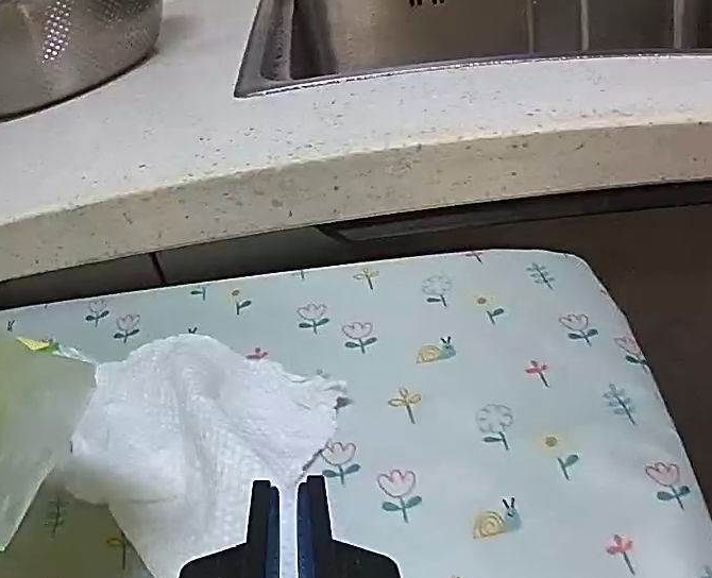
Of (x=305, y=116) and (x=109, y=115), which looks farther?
(x=109, y=115)

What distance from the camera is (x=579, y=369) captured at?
290 millimetres

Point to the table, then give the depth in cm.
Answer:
[553,476], 24.6 cm

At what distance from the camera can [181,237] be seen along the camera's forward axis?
14.40 inches

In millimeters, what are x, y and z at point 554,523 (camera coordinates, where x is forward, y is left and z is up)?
(229, -76, -86)

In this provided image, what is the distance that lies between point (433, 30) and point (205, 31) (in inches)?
11.77

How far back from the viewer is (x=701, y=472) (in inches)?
22.27

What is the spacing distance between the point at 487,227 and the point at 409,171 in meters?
0.063

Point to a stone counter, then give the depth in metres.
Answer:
(393,136), 0.351 metres

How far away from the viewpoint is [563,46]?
76.8cm

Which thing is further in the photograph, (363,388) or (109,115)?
(109,115)

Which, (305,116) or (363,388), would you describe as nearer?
(363,388)

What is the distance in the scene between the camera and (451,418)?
0.278 metres

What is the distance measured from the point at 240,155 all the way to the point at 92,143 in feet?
0.432

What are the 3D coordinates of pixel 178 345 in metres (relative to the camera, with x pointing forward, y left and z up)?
(0.330, 0.091, -0.029)

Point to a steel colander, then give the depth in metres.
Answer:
[53, 40], 0.474 metres

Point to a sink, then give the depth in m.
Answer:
(553,19), 0.754 m

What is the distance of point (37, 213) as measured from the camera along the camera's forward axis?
350 mm

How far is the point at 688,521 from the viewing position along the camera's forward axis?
21.9cm

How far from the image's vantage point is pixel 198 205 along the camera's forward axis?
1.163 feet

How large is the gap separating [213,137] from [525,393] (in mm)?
234

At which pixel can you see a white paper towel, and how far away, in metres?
(202, 444), 0.268 metres
